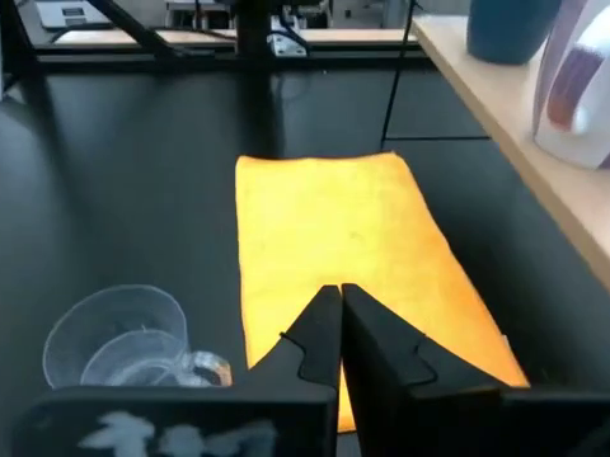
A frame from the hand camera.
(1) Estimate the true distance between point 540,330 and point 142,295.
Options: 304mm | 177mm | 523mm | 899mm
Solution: 304mm
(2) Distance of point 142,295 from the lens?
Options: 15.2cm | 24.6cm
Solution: 24.6cm
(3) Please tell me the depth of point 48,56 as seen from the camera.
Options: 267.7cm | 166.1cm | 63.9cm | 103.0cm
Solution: 63.9cm
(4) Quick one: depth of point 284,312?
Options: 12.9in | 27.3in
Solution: 12.9in
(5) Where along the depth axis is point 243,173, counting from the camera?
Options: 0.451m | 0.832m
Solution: 0.451m
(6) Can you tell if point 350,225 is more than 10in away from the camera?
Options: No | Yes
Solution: Yes
